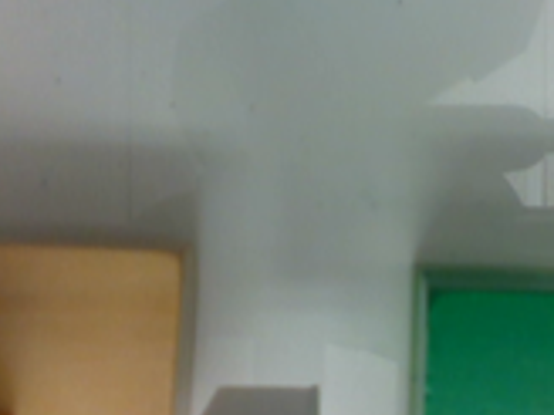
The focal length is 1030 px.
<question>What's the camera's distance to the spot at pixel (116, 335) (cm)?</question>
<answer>The spot at pixel (116, 335) lies at roughly 16.7 cm from the camera.</answer>
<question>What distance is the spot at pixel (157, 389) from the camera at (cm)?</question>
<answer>Looking through the camera, the spot at pixel (157, 389) is about 16.7 cm away.</answer>
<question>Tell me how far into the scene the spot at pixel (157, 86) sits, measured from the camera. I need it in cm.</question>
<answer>From the look of it, the spot at pixel (157, 86) is 18.2 cm from the camera.</answer>
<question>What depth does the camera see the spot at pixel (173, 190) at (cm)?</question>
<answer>The range from the camera to the spot at pixel (173, 190) is 18.3 cm.</answer>
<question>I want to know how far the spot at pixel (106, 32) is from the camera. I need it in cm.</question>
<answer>Measured from the camera, the spot at pixel (106, 32) is 18.2 cm away.</answer>
